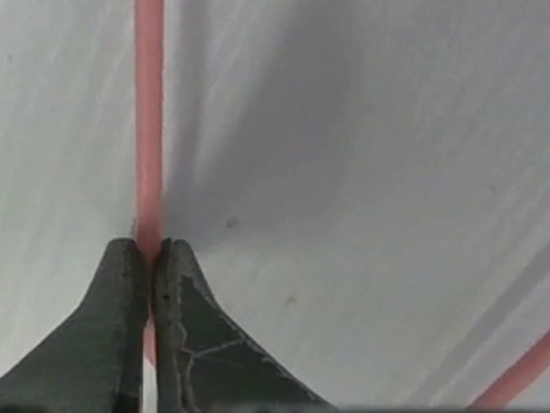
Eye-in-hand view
Could you estimate how far point (25, 242) is from the camera? (Unit: cm) 15.3 cm
Distance between point (445, 36) and point (496, 366) please
(Unit: cm) 6.9 cm
Compute the depth of point (445, 36) in camera coordinates. (Unit: cm) 13.9 cm
Determine the additional camera distance of point (452, 402) over point (23, 66). (Unit: cm) 3.9 cm
